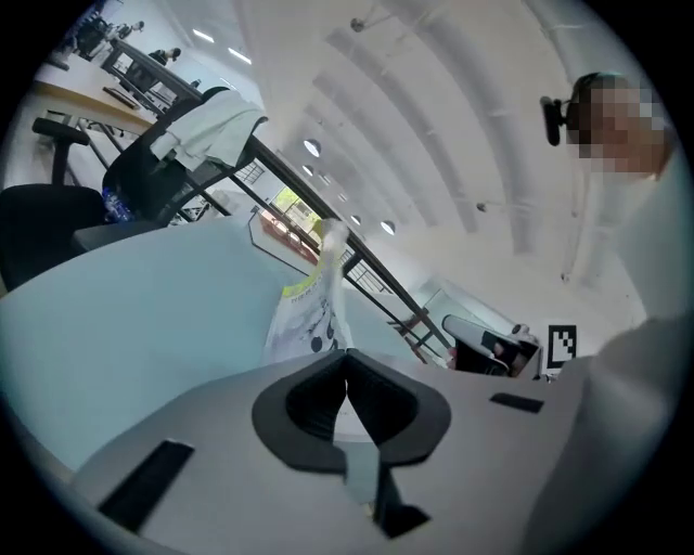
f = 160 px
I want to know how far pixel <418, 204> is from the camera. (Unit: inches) It's 176.3 in away.
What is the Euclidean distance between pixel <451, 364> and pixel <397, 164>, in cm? They're about 483.4 cm apart.
